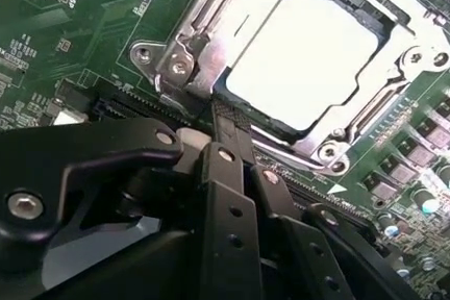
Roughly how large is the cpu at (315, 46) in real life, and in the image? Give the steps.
Real size ~ 4.4 cm
Edge pixels: (266, 113), (343, 10)
Apparent size = sqrt((343 - 266)**2 + (113 - 10)**2) = 129 px
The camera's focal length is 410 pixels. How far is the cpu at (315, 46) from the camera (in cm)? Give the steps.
Depth = focal length * real size / apparent size = 410 * 4.4 / 129 = 14.0 cm
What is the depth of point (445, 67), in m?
0.15
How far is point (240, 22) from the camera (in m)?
0.14
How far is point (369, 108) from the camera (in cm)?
15.9
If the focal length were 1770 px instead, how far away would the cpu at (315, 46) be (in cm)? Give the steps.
Depth = focal length * real size / apparent size = 1770 * 4.4 / 129 = 60.4 cm
